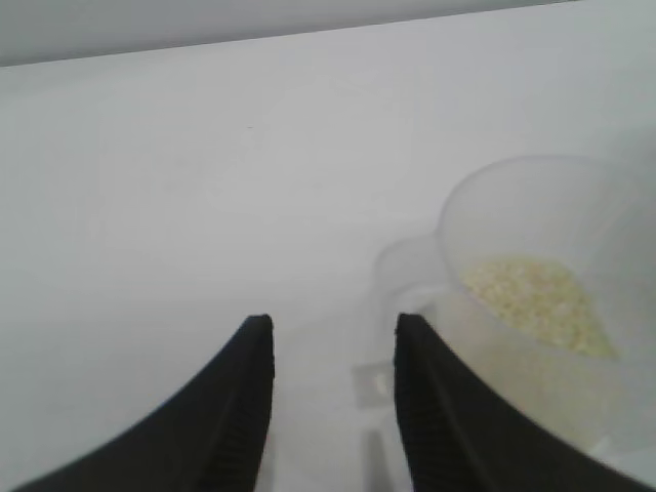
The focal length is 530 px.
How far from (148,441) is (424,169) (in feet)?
0.740

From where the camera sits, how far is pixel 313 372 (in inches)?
7.74

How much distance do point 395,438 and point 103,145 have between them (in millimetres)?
229

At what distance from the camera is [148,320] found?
8.49 inches

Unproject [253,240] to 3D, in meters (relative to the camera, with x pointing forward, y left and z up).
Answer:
(0.245, 0.037, -0.004)

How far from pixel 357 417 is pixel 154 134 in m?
0.206

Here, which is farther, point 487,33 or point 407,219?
point 487,33

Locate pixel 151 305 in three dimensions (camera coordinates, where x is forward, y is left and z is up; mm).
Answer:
(221, 76, -31)

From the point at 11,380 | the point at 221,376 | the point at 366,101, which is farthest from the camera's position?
the point at 366,101

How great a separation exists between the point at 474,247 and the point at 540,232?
3.1 centimetres

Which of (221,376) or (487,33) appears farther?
(487,33)

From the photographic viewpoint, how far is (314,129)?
0.305 meters

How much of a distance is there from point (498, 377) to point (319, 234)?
0.101 m

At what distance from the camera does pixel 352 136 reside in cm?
29.8

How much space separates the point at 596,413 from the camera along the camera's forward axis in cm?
18.0

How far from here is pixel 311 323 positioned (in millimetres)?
212

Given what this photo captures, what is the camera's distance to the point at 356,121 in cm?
30.9

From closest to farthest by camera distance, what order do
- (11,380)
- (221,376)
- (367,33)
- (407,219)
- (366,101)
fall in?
(221,376)
(11,380)
(407,219)
(366,101)
(367,33)

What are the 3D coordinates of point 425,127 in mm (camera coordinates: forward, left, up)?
(302, -52, 60)

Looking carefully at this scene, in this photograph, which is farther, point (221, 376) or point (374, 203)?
point (374, 203)

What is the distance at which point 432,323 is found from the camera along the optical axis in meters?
0.210

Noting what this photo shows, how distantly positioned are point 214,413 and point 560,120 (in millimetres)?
281

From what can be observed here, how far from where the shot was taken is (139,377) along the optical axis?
0.198 metres
